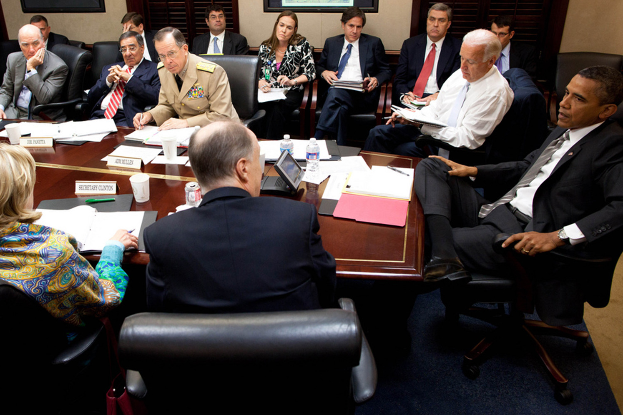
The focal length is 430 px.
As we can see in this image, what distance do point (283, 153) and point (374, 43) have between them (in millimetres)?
2682

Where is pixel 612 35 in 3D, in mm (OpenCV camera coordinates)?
(2666, -1528, 3816)

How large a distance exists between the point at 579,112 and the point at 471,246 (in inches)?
27.2

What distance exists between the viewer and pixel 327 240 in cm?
157

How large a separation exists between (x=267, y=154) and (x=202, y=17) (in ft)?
10.6

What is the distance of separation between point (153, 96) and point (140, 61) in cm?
37

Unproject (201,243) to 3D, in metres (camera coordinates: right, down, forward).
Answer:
(-0.26, 0.09, 1.01)

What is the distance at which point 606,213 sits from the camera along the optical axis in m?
1.52

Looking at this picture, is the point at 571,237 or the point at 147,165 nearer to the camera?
the point at 571,237

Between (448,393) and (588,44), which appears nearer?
(448,393)

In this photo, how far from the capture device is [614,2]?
3.75m

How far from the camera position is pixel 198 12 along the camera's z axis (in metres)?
4.74

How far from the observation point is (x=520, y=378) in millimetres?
1862

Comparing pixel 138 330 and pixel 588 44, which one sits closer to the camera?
pixel 138 330

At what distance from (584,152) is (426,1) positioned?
3096 mm

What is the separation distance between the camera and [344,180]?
202cm

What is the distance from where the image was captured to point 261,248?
3.34 feet

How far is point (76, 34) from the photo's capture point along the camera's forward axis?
202 inches

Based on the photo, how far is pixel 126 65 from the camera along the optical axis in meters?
3.32

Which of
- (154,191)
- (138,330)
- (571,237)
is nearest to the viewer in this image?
(138,330)

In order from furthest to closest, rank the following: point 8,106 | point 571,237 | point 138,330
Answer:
point 8,106, point 571,237, point 138,330

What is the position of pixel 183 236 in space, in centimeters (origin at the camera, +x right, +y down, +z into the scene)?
(-30, 7, 102)

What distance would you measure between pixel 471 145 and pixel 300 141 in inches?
42.7
